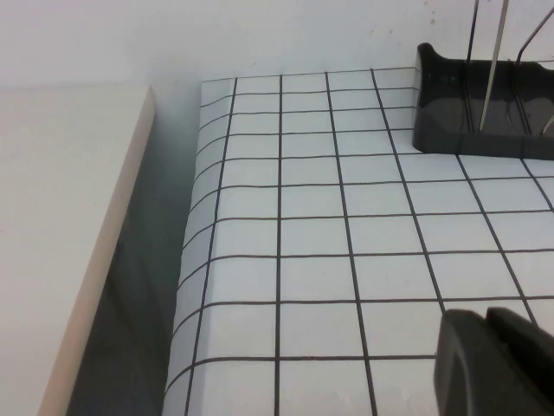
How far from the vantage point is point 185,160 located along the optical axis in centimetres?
66.4

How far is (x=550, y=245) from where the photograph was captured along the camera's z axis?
14.41 inches

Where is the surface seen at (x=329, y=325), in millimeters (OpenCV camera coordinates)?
(34, 69, 324)

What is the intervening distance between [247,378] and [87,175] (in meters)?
0.24

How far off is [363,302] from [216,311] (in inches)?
3.75

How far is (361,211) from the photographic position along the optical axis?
40.5cm

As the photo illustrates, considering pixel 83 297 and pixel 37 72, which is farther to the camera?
pixel 37 72

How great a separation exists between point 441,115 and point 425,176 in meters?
0.11

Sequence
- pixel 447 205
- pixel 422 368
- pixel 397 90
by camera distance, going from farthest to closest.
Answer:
pixel 397 90 → pixel 447 205 → pixel 422 368

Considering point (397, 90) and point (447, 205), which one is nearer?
point (447, 205)

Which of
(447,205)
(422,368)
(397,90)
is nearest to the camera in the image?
(422,368)

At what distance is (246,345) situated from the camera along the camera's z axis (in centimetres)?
31.7

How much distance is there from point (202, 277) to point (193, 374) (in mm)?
79

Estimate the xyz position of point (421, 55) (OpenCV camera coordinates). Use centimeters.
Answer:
(14.9, -16.1, 53.1)

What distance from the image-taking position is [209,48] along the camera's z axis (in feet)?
1.88

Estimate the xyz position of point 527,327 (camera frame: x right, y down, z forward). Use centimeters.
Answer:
(4.8, 2.1, 10.0)

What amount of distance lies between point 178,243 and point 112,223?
348mm

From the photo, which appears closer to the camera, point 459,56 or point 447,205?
point 447,205

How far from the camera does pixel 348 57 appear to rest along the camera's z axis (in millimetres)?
583

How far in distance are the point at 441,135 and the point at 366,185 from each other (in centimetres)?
7.9

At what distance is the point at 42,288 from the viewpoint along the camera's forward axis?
34.8 centimetres

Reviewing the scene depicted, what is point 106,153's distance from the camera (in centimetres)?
47.7

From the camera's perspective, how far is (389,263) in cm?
36.1
